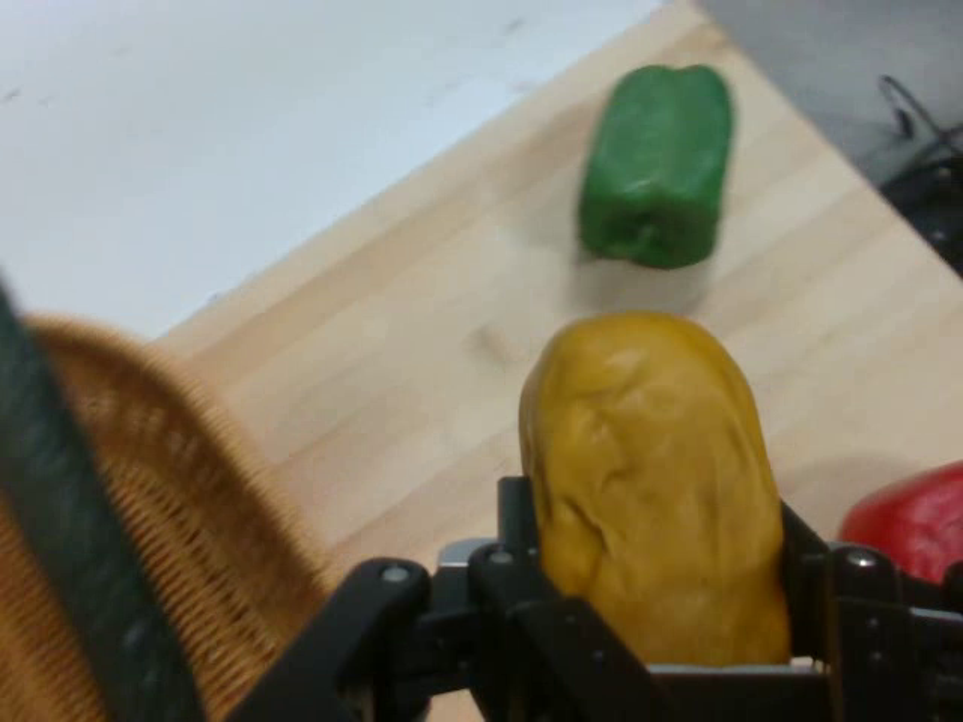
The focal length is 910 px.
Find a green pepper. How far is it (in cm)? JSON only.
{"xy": [658, 163], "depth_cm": 38.1}
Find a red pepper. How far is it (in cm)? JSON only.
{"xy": [911, 519], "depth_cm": 33.3}
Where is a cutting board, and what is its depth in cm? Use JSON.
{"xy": [407, 346], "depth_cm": 44.4}
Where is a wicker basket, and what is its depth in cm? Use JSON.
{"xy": [166, 497], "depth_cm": 41.3}
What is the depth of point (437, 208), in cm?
46.7
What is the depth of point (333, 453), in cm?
43.0
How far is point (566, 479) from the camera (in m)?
0.153
